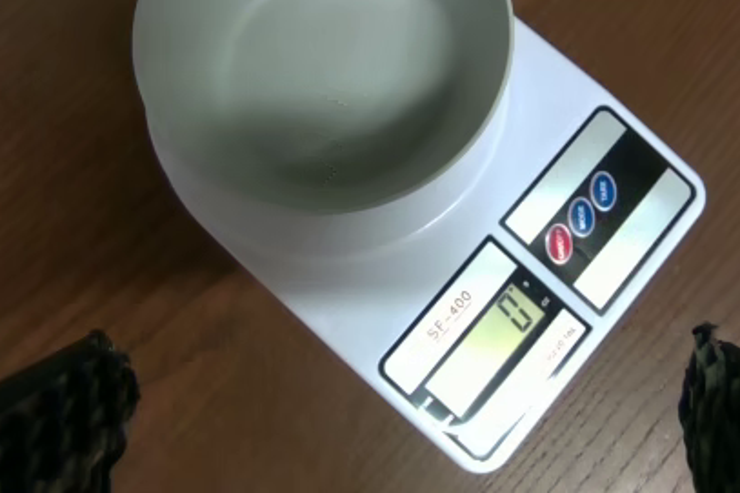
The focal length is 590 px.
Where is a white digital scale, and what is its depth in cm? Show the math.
Pixel: (464, 286)
Edges: (307, 327), (558, 53)
Size in the image = √((558 − 307)² + (327 − 53)²) = 372 px
Real size ≈ 15.1 cm
Depth = focal length × real size / size in the image = 590 × 15.1 / 372 = 23.9 cm
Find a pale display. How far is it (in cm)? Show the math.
Pixel: (511, 317)
Edges: (442, 403), (528, 297)
Size in the image = √((528 − 442)² + (403 − 297)²) = 136 px
Real size ≈ 5.2 cm
Depth = focal length × real size / size in the image = 590 × 5.2 / 136 = 22.6 cm
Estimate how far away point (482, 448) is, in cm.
22.3
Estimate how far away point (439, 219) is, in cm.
23.2
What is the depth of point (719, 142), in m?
0.266
